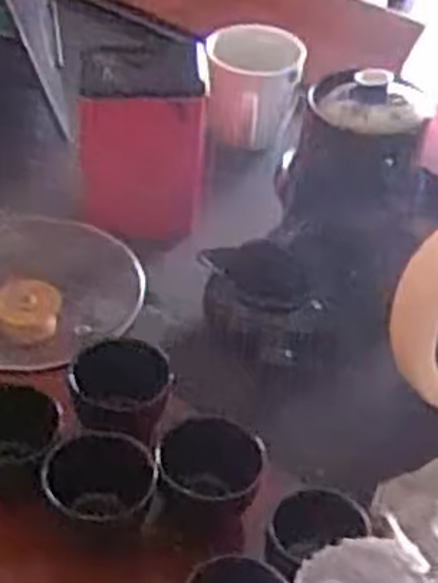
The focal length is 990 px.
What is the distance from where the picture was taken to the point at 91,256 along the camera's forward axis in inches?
28.32

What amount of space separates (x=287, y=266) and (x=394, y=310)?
0.304ft

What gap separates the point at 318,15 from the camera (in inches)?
46.54

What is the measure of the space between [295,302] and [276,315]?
16 millimetres

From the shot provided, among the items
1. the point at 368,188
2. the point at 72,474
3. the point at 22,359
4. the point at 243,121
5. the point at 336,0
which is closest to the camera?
the point at 72,474

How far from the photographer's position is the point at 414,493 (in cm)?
60.4

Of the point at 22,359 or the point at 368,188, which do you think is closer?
the point at 22,359

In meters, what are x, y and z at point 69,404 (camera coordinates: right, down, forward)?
(-0.088, 0.066, 0.581)

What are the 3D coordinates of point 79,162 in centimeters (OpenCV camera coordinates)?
(-12.5, -11.4, 89.4)

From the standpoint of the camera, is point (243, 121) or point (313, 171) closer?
point (313, 171)

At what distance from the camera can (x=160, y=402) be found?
0.579 m

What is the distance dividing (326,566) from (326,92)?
0.379 meters

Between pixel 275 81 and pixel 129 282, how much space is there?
254 millimetres

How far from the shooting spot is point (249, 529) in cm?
56.8

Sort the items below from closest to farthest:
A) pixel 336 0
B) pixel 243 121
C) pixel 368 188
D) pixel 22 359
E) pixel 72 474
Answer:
pixel 72 474
pixel 22 359
pixel 368 188
pixel 243 121
pixel 336 0

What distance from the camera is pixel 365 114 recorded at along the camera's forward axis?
2.258ft

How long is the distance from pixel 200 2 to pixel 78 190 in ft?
1.346

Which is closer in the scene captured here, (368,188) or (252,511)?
(252,511)

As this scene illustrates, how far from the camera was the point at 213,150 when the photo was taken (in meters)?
0.912

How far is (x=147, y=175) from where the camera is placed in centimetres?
88.1

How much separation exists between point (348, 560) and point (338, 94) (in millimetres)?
369

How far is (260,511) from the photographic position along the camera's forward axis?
56.5 centimetres

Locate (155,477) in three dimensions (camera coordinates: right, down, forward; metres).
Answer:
(-0.034, 0.101, 0.535)
